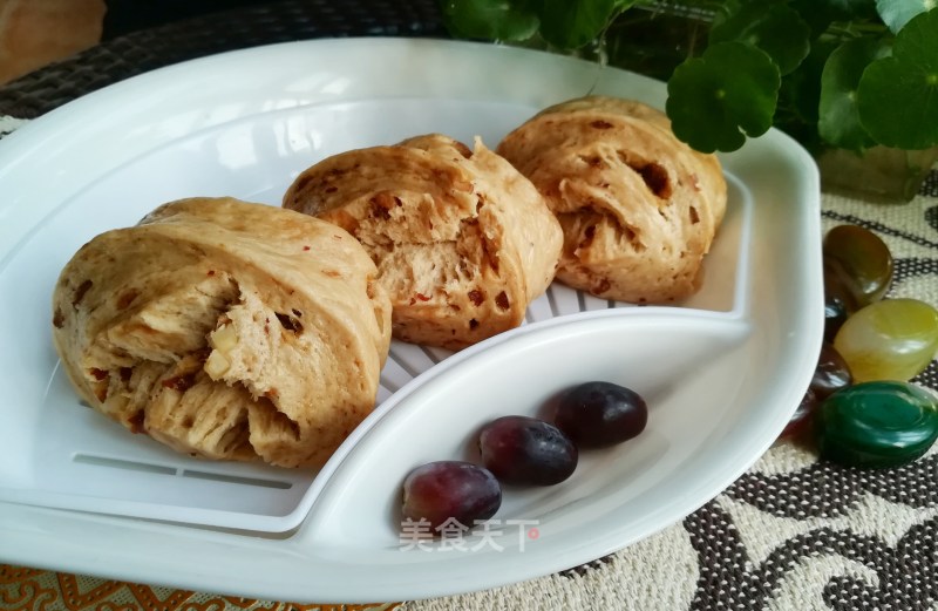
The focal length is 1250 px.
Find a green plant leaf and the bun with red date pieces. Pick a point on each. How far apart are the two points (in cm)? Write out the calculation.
Green plant leaf: pixel (845, 94), depth: about 37.0 cm
Bun with red date pieces: pixel (226, 330), depth: about 28.4 cm
Offset in the image plane: about 18.0 cm
Depth offset = 37.0 - 28.4 = 8.6 cm
Total distance = sqrt(offset in the image plane^2 + depth offset^2) = sqrt(18.0^2 + 8.6^2) = 19.9 cm
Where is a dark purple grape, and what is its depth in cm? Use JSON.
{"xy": [450, 493], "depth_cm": 28.8}
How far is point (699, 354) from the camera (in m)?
0.337
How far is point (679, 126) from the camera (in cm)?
36.2
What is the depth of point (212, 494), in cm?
29.4
